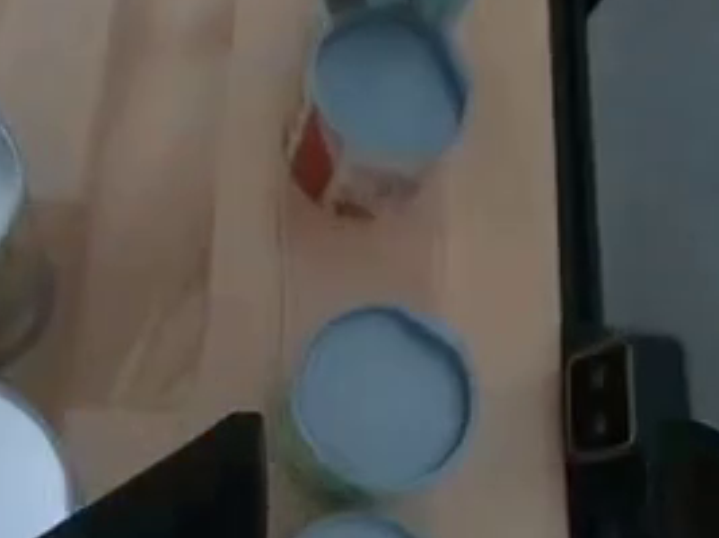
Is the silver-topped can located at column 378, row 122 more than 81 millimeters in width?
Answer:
No.
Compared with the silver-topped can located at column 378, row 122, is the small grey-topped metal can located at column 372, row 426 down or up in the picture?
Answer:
Down.
